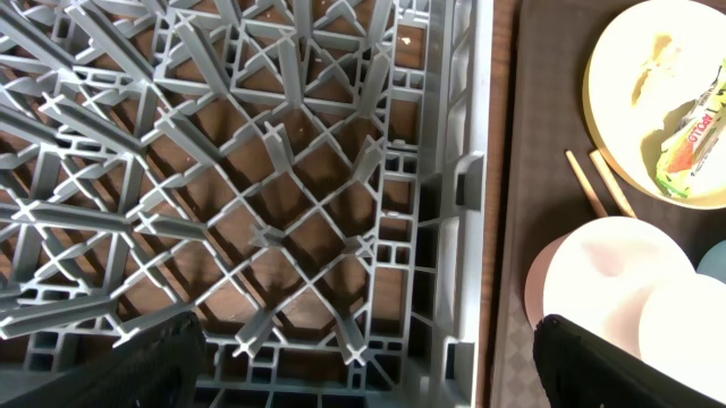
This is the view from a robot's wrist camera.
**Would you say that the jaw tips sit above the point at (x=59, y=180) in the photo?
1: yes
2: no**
2

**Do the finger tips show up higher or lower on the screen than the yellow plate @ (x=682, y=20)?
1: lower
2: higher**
1

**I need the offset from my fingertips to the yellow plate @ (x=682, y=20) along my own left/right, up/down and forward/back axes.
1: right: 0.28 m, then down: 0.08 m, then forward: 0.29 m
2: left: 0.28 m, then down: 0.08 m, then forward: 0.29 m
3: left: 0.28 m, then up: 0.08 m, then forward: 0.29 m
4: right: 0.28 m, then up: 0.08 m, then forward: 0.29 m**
4

